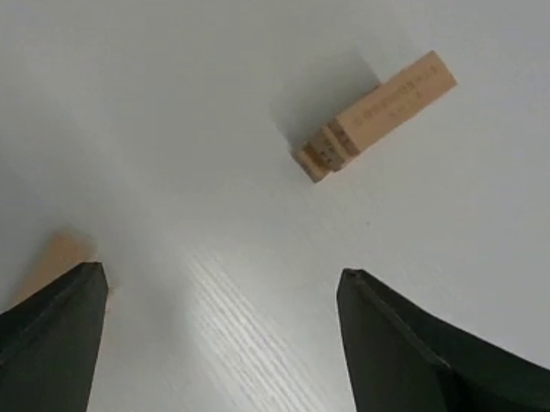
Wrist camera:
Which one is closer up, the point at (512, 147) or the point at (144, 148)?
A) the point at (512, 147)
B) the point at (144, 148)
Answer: B
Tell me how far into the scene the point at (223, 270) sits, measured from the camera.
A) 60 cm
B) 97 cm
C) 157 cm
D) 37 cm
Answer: D
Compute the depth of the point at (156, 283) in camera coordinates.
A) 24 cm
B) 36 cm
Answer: B
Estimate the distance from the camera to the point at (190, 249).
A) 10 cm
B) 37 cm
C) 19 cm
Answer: B
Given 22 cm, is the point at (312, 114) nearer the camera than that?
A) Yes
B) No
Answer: B
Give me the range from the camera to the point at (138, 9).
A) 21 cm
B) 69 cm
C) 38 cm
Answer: C
